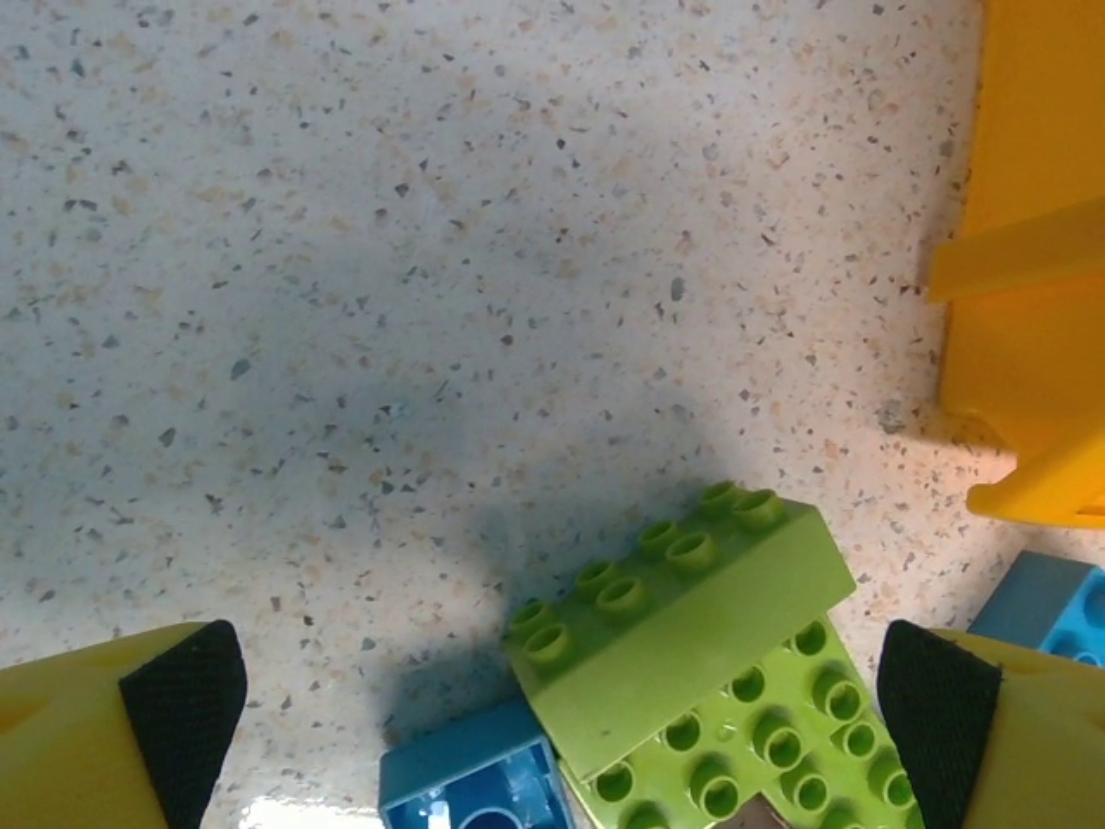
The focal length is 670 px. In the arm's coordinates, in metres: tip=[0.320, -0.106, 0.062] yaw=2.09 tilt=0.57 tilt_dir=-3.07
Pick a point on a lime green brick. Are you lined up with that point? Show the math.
Lime green brick: pixel (682, 596)
Where the gripper would land: (498, 582)
Offset right in the image: about 0.028 m
Offset up in the image: about 0.003 m
Image right, in the arm's axes = (cos(yaw), sin(yaw)) = (cos(2.09), sin(2.09)) = (-0.496, 0.868)
Image up, in the arm's axes = (-sin(yaw), cos(yaw)) = (-0.868, -0.496)
Move = offset right * image right + offset up * image up = 0.028 * (-0.496, 0.868) + 0.003 * (-0.868, -0.496) = (-0.016, 0.023) m
Target = tip + move = (0.320, -0.106) + (-0.016, 0.023) = (0.304, -0.083) m
Length of the move = sqrt((-0.016)^2 + 0.023^2) = 0.028 m
Lined up (within 0.02 m)? 0.028 >= 0.02, so no
